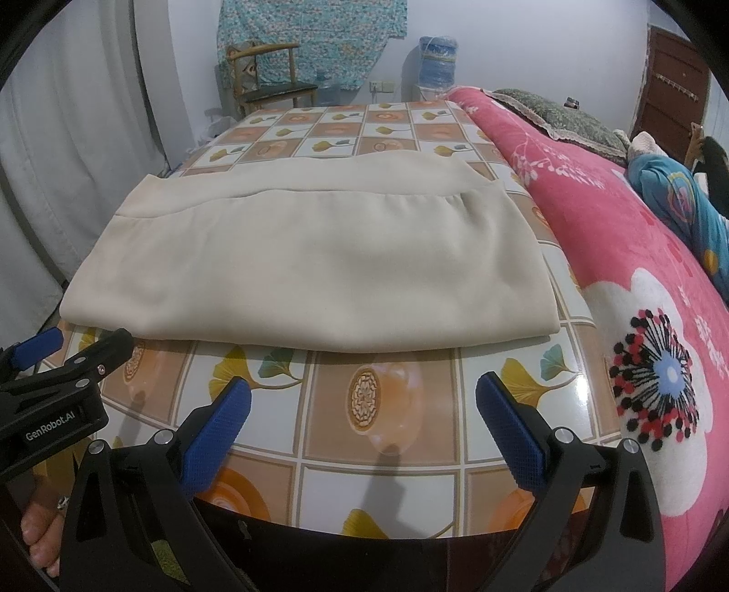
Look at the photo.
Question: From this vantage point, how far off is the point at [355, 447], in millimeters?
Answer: Roughly 150 millimeters.

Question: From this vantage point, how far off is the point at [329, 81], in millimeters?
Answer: Roughly 1602 millimeters.

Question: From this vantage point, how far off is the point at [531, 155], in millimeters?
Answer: Roughly 370 millimeters.

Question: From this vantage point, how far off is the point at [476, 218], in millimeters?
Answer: Roughly 244 millimeters.

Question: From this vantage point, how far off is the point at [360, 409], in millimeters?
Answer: Roughly 165 millimeters.

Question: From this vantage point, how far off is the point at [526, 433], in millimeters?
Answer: Roughly 69 millimeters.

